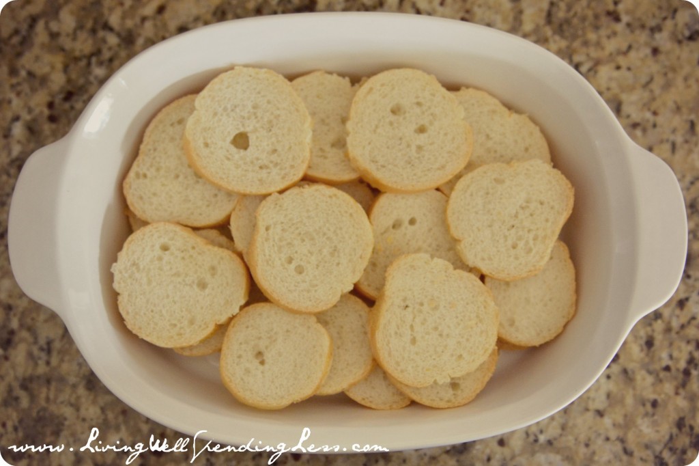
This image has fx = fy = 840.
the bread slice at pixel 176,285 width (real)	7.3 centimetres.
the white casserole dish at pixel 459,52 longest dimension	35.1 centimetres.
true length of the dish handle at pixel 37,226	7.7 centimetres.
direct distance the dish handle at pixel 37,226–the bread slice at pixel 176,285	7.6 centimetres.
